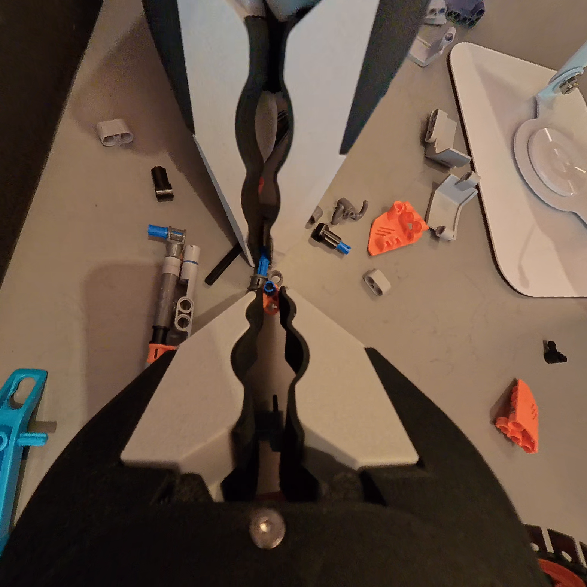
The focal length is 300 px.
[request] What depth would a depth sensor at the camera report for the orange plastic connector near (270, 301)? Tell me briefly.
[reply] Roughly 151 millimeters from the viewpoint.
[request] How far into the scene is the tabletop near (416, 349), counting from the camera? Tell me briefly.
[reply] Depth: 188 millimeters.
[request] How far does the point at (114, 123) lie from the point of view of this shot? Tell me briefly.
[reply] Roughly 151 millimeters.
[request] Check if the point at (458, 186) is closer to camera than the point at (344, 136).
[reply] no
[request] How far back from the lens is the point at (87, 241)? Tell me briefly.
[reply] Approximately 137 millimeters.
[request] What distance is the point at (418, 450) from the camera at? Tell me briefly.
[reply] Roughly 65 millimeters.
[request] Would the point at (160, 350) be more than 50 millimeters from the camera in this shot?
[reply] yes
